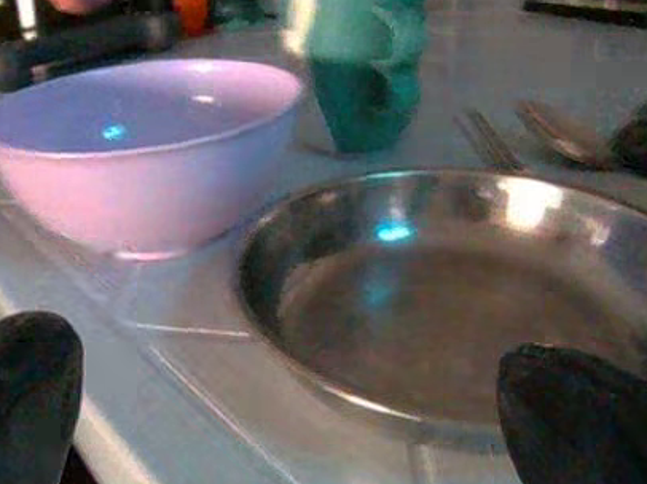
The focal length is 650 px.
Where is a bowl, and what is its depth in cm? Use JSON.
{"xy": [141, 158], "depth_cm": 22.6}
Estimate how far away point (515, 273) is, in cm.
24.6
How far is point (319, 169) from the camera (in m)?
0.356
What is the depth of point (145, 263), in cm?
28.1
